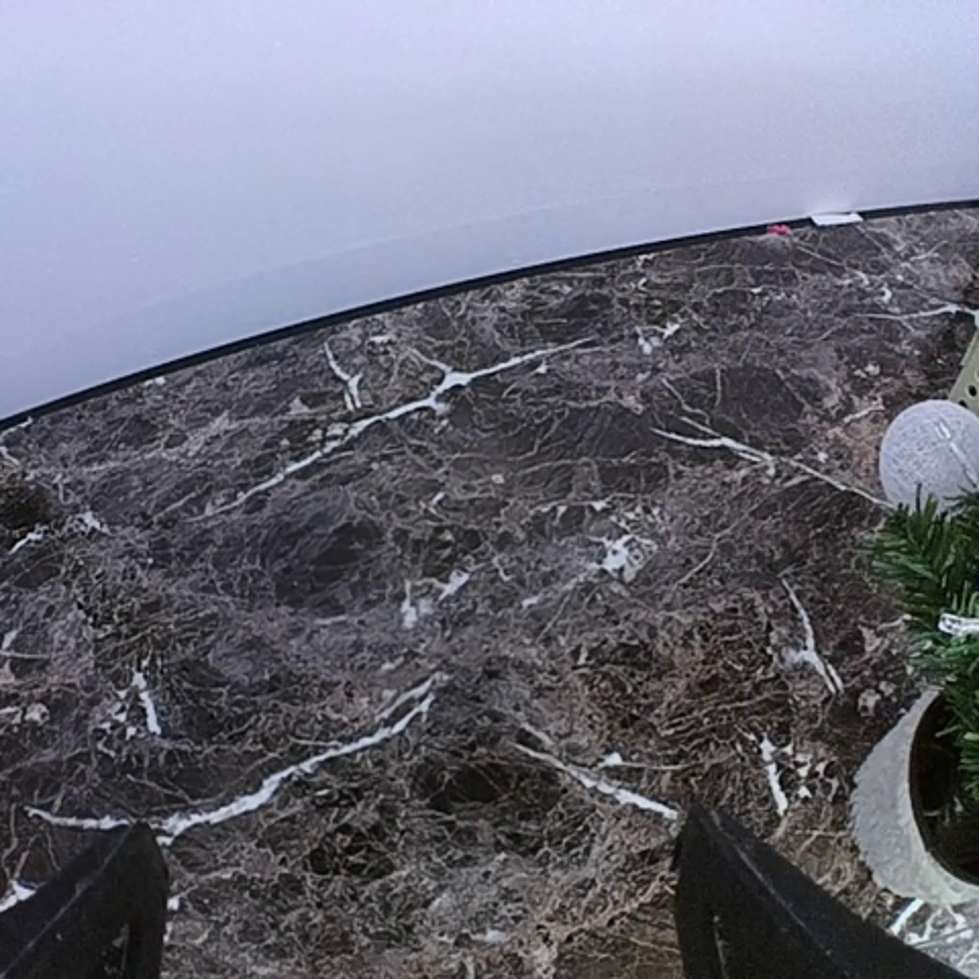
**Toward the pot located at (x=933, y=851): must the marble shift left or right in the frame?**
right

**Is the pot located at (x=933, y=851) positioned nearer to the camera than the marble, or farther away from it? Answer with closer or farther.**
closer

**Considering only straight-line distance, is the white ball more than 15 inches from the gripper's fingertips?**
No

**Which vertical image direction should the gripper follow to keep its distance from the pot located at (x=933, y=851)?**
up

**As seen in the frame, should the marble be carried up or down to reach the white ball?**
up

